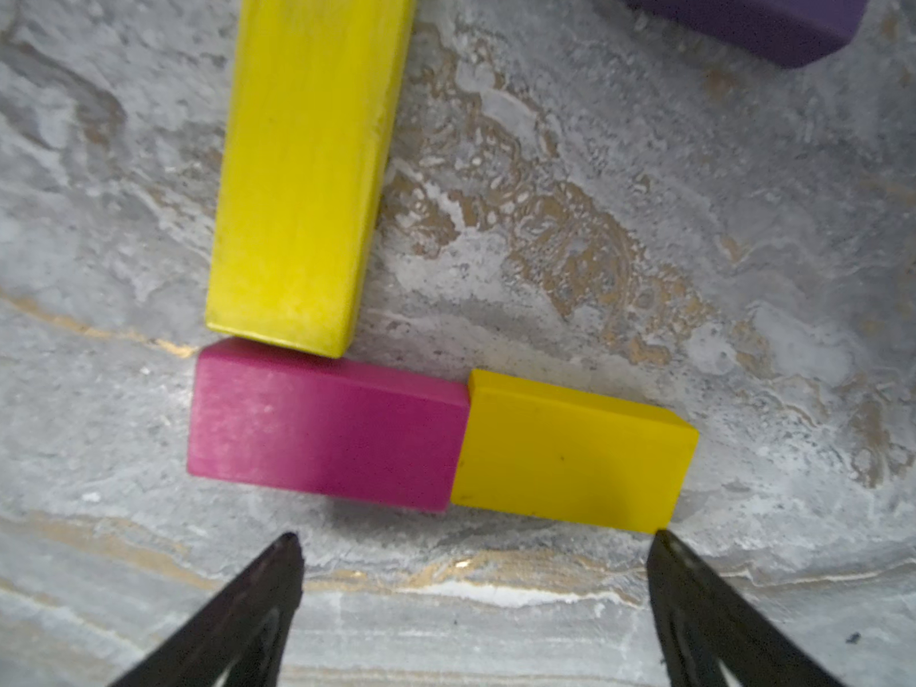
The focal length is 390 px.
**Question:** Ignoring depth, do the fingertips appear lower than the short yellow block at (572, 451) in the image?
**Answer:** Yes.

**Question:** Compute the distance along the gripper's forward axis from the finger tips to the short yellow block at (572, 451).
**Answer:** In the gripper's forward direction, the gap from the tips to the short yellow block at (572, 451) measures 0.5 in.

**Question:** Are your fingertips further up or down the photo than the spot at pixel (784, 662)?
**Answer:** In the photo, the fingertips appear further up.

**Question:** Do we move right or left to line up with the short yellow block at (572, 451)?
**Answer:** The lateral correction needed for the short yellow block at (572, 451) is to the right.

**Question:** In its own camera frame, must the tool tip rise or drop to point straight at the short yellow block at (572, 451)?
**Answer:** For pointing at the short yellow block at (572, 451), the required shift in the wrist image is up.

